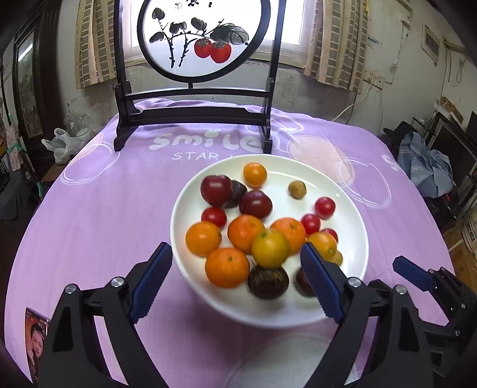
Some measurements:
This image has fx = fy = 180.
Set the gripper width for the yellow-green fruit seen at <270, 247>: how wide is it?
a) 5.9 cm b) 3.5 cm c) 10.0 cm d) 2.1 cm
b

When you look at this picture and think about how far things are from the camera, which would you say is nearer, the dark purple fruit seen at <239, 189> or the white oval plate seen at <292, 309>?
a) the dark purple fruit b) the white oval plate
b

